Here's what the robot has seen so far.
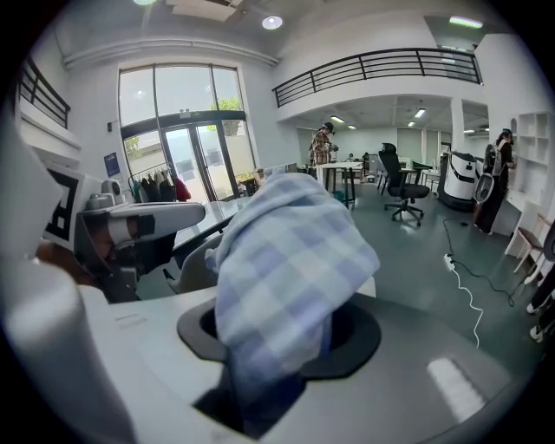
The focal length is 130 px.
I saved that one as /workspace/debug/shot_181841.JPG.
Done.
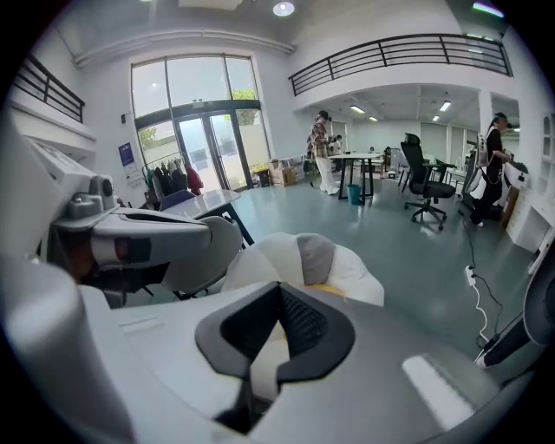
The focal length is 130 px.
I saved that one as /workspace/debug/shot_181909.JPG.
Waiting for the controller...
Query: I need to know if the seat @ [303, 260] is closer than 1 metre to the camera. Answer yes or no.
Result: Yes
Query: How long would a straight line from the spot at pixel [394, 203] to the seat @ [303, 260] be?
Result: 1.95 metres
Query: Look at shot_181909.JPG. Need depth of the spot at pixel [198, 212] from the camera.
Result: 0.61 metres
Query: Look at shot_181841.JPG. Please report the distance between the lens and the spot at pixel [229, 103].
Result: 2.95 metres
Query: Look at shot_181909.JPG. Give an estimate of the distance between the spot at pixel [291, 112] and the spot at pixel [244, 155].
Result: 2.20 metres
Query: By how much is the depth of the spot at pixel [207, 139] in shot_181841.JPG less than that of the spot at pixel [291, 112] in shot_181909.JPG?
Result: 0.70 metres
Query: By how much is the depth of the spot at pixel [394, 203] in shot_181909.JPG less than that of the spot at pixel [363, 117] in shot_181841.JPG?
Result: 2.20 metres
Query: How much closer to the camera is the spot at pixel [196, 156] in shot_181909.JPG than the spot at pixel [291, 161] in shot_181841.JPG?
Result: 2.12 metres
